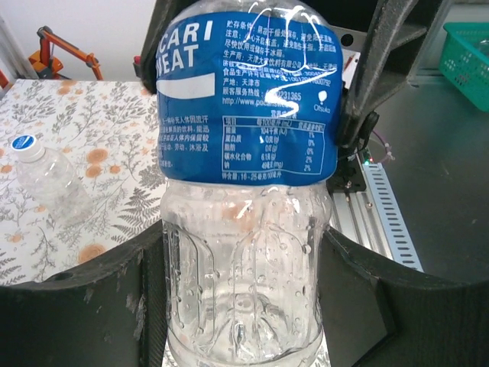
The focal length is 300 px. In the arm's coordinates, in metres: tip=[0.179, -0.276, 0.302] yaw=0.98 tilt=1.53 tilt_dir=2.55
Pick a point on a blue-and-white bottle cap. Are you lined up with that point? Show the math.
Blue-and-white bottle cap: pixel (23, 144)
Going straight down, the gripper lands at: (244, 221)
Gap right in the image ≈ -0.280 m
Gap up in the image ≈ 0.188 m
Image right, in the arm's axes = (cos(yaw), sin(yaw)) = (cos(0.98), sin(0.98)) = (0.557, 0.830)
Image up, in the arm's axes = (-sin(yaw), cos(yaw)) = (-0.830, 0.557)
Move = gap right × image right + gap up × image up = -0.280 × (0.557, 0.830) + 0.188 × (-0.830, 0.557) = (-0.312, -0.128) m
Target = tip + move = (0.179, -0.276) + (-0.312, -0.128) = (-0.133, -0.404) m
Length of the move = √((-0.312)² + (-0.128)²) = 0.337 m
Lined up (within 0.02 m)? 0.337 ≥ 0.02, so no
